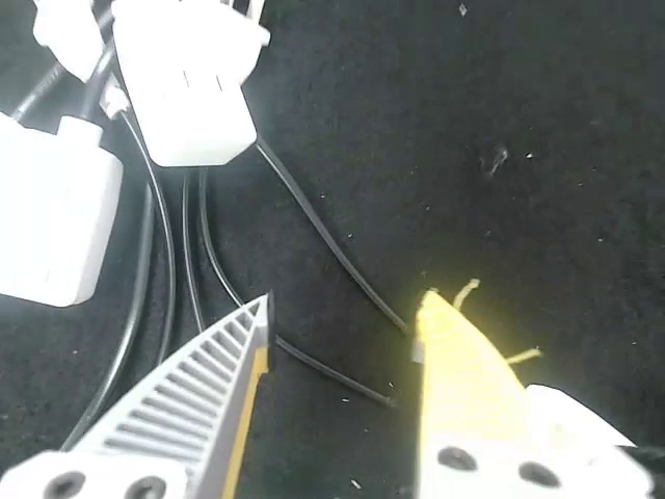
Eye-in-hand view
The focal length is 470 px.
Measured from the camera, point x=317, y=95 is 19 centimeters away.
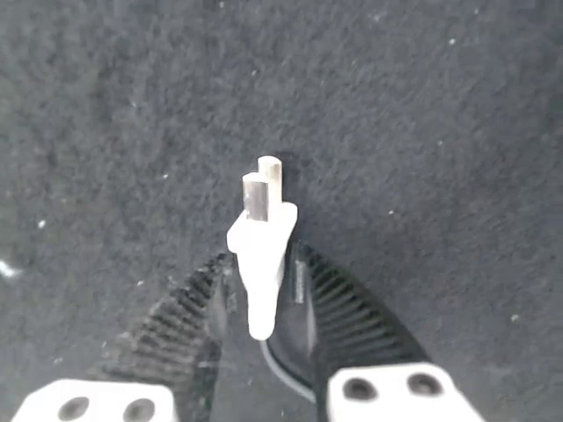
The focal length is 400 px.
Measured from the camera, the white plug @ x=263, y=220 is 11 centimeters away.
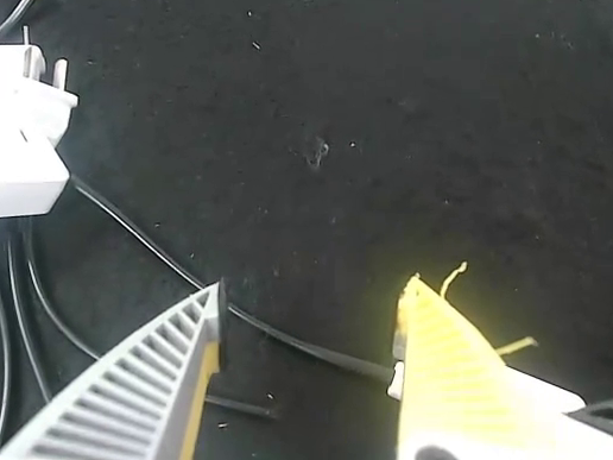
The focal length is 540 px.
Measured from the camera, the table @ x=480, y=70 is 26 centimeters away.
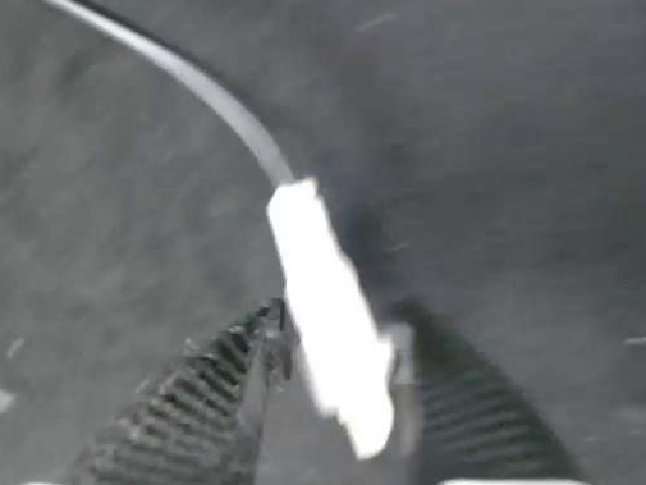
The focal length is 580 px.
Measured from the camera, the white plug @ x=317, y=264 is 11 centimeters away.
